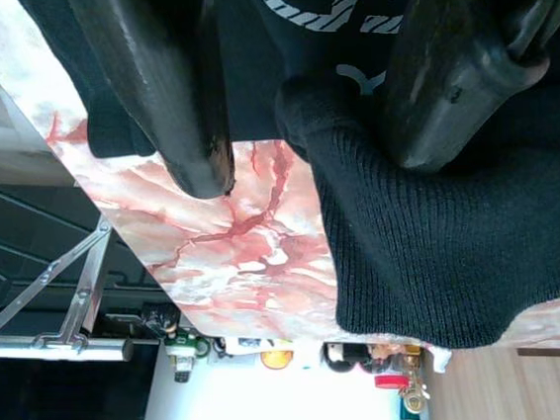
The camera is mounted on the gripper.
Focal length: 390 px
Give me the range from the camera to the point at (288,315). Reply in plain English.
The point at (288,315) appears at a camera distance of 54.4cm.
Identify the one closer to the camera: the point at (147,204) or the point at (340,157). Reply in plain English.
Checking the point at (147,204) against the point at (340,157), the one with less depth is the point at (340,157).
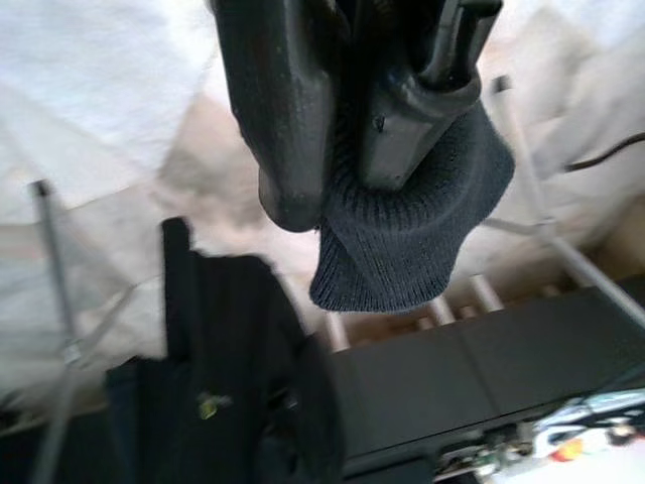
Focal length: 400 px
Give me the range from the camera to the point at (104,156). Reply in plain English.
The point at (104,156) appears at a camera distance of 83.6cm.
Identify the one closer to the camera: the point at (185,186) or the point at (294,155). Reply in plain English.
Checking the point at (185,186) against the point at (294,155), the one with less depth is the point at (294,155).
